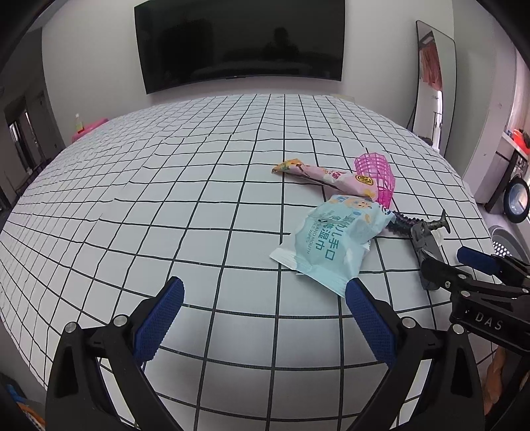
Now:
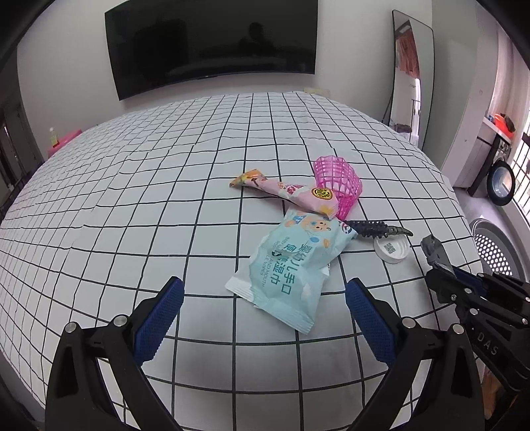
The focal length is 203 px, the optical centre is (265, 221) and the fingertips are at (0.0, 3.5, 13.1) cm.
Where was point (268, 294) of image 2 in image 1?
[311, 261]
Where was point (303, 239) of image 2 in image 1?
[347, 212]
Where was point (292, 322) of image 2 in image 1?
[334, 287]
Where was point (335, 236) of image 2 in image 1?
[375, 214]
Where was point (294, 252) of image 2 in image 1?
[339, 221]
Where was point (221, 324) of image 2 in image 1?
[263, 296]
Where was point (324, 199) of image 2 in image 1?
[366, 184]
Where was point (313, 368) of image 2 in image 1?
[355, 342]
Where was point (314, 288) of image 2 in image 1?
[356, 256]
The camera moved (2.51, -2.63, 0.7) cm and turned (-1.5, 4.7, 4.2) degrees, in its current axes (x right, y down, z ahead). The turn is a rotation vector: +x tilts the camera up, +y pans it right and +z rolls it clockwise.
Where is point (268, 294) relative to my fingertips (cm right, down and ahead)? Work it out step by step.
Match in image 1: (311, 261)
Lens distortion: small
With the camera's turn undone = (311, 261) rotated by (1.5, -4.7, -4.2) degrees = (296, 252)
Parallax in y = 252 - 294 = -42 px
Pixels from centre = 252 - 221 = 31 px
Depth = (focal length * move down - pixels from centre * move ahead) / parallax = (203 * (-2.63) - 31 * 0.7) / (-42) = (-533.89 - 21.7) / (-42) = -555.59 / (-42) = 13.2 cm
Right of the camera ≈ 0.2 cm
Down from the camera ≈ 4.9 cm
Offset = (right, down, depth) - fingertips = (0.2, 4.9, 13.2) - (0.0, 3.5, 13.1) = (0.2, 1.4, 0.1) cm
If I closed now, would that point be between the fingertips? maybe
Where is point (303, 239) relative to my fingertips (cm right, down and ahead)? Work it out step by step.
Match in image 1: (347, 212)
Lens distortion: small
With the camera's turn undone = (347, 212) rotated by (1.5, -4.7, -4.2) degrees = (327, 202)
Parallax in y = 202 - 239 = -37 px
Pixels from centre = 202 - 221 = -19 px
Depth = (focal length * move down - pixels from centre * move ahead) / parallax = (203 * (-2.63) - (-19) * 0.7) / (-37) = (-533.89 - (-13.3)) / (-37) = -520.59 / (-37) = 14.1 cm
Right of the camera = (x - centre x) * depth / focal length = (303 - 265) * 14.1 / 203 = 2.6 cm
Down from the camera = (y - centre y) * depth / focal length = (239 - 221) * 14.1 / 203 = 1.3 cm
Offset = (right, down, depth) - fingertips = (2.6, 1.3, 14.1) - (0.0, 3.5, 13.1) = (2.6, -2.2, 1.0) cm
If I closed now, would that point be between the fingertips? no
